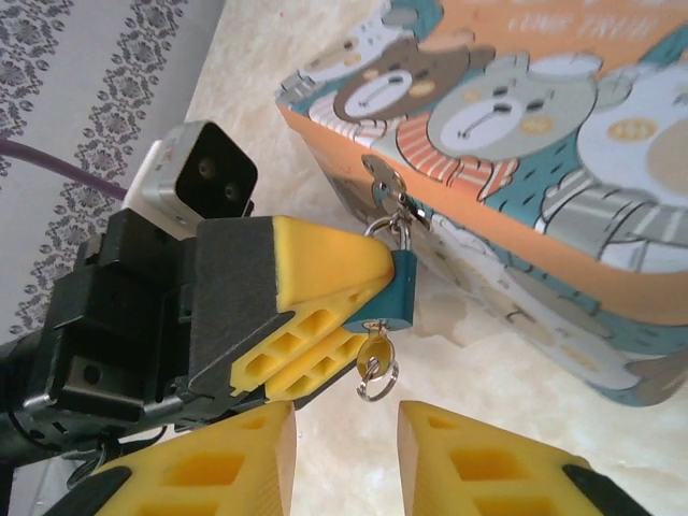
Prompt: Which one is less deep in the scene, the spot at pixel (461, 296) or the padlock near (392, 294)?
Response: the padlock near (392, 294)

Prompt: Can you estimate how far the padlock near (392, 294) is from the key near (375, 353)? Round it. Say it as you would aloud.
Response: two centimetres

Prompt: what depth is the key near (375, 353) at
Round it. Say it as you would aloud.
Response: thirteen centimetres

Prompt: Is the spot at pixel (518, 126) at less than 5.1 centimetres from the camera?
Response: no

Prompt: How far apart, point to point, are the spot at pixel (475, 233) and the spot at pixel (633, 382)? Round it. Say it as you would aloud.
Response: seven centimetres

Prompt: 6 centimetres: is the spot at pixel (633, 382) farther than that from the camera?
Response: yes

